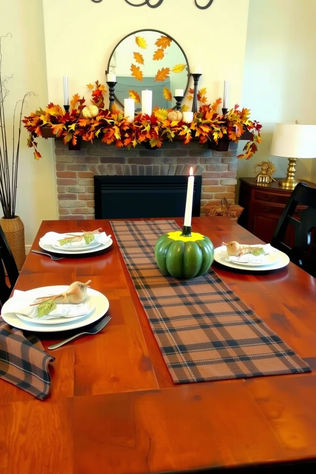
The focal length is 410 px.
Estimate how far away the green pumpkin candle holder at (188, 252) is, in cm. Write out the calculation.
Edge pixels: (154, 254), (214, 254)
Actual size ≈ 19.1 cm
Size in pixels = 214 - 154 = 60 px
Depth = focal length · actual size / size in pixels = 410 · 19.1 / 60 = 130.5 cm
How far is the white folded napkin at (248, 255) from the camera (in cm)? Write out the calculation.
Edge pixels: (226, 254), (278, 256)
Actual size ≈ 18.4 cm
Size in pixels = √((278 - 226)² + (256 - 254)²) = 52 px
Depth = focal length · actual size / size in pixels = 410 · 18.4 / 52 = 145.1 cm
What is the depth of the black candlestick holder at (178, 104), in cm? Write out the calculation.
Edge pixels: (180, 96), (177, 110)
Actual size ≈ 11.0 cm
Size in pixels = √((180 - 177)² + (110 - 96)²) = 14 px
Depth = focal length · actual size / size in pixels = 410 · 11.0 / 14 = 322.1 cm
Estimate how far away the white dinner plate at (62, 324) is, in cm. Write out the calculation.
Edge pixels: (2, 308), (108, 308)
Actual size ≈ 26.4 cm
Size in pixels = 108 - 2 = 106 px
Depth = focal length · actual size / size in pixels = 410 · 26.4 / 106 = 102.1 cm
